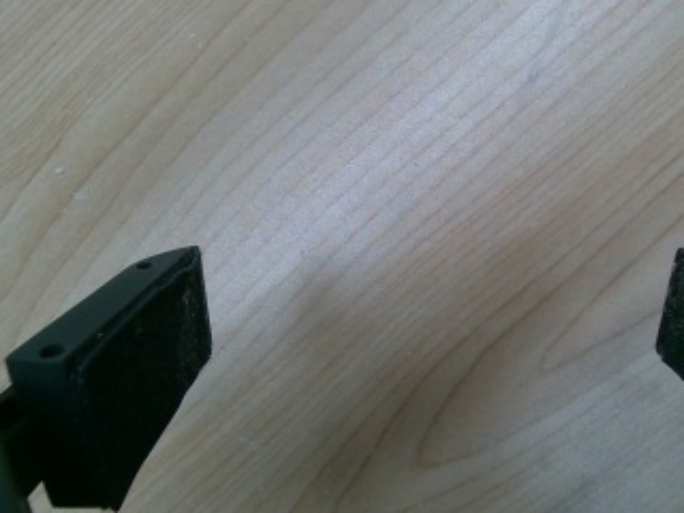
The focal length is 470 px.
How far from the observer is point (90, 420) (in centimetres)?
6.3

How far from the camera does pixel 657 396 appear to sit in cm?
10.7

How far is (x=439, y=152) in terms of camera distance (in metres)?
0.118

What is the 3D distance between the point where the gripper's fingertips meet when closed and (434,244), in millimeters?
11

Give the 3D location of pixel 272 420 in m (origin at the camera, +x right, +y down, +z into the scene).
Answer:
(-0.018, 0.044, 0.127)

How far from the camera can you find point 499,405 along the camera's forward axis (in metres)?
0.115

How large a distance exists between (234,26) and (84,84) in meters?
0.047

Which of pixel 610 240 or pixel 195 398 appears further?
pixel 195 398

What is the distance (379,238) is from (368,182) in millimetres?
15

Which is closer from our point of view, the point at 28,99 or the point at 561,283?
the point at 561,283

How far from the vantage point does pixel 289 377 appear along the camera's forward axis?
12.6 centimetres

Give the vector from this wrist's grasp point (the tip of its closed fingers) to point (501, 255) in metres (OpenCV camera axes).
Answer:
(0.020, -0.002, 0.005)

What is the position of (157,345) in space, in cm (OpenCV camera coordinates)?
(-3.0, 1.4, 7.9)

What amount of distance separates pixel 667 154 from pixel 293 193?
0.313 ft

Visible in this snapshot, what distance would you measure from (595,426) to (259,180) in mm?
108

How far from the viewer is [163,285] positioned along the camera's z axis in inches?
3.18

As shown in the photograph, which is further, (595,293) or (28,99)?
(28,99)

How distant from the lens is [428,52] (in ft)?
0.390

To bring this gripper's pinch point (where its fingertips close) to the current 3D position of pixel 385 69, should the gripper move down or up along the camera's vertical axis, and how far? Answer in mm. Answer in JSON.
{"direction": "up", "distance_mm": 51}

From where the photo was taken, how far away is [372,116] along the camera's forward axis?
122mm

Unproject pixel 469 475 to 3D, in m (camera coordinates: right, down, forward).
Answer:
(0.033, 0.056, 0.116)

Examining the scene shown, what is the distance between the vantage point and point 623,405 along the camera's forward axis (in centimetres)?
10.9

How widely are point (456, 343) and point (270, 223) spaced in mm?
59

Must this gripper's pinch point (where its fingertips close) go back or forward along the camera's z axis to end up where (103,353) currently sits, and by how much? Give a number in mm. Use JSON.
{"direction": "back", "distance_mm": 44}

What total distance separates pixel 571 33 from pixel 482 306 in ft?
0.239
